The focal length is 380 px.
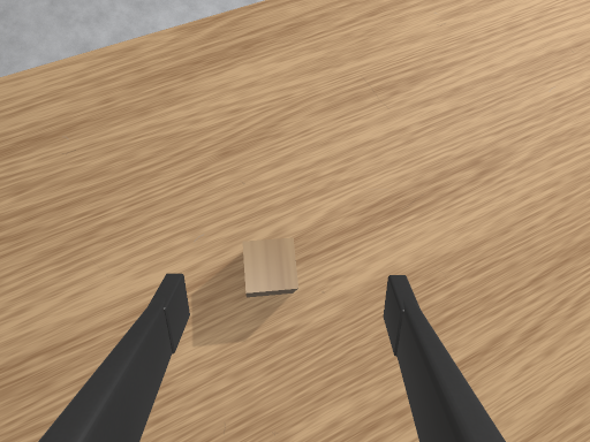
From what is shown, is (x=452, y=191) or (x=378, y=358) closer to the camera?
(x=378, y=358)

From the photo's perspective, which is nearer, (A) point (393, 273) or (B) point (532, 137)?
(A) point (393, 273)

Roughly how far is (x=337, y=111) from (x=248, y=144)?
71mm

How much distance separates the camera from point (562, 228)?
0.28m

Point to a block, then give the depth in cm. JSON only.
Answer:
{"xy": [270, 267], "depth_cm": 21.7}

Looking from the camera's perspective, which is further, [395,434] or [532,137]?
[532,137]

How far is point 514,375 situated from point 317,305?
0.440 feet

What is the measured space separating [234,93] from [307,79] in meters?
0.06

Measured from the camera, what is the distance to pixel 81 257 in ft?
0.77

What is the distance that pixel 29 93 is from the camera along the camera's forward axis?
10.27 inches

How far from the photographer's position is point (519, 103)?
0.30m

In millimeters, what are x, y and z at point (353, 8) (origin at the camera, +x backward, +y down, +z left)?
(-312, -173, -47)

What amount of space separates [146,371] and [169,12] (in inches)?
53.64

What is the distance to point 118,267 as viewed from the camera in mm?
236

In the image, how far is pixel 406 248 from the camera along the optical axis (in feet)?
0.85

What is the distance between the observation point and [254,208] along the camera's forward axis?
0.26m

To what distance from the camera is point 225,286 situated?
24.0 centimetres

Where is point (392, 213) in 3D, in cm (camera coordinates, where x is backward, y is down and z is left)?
(-26.6, -0.5, -6.8)
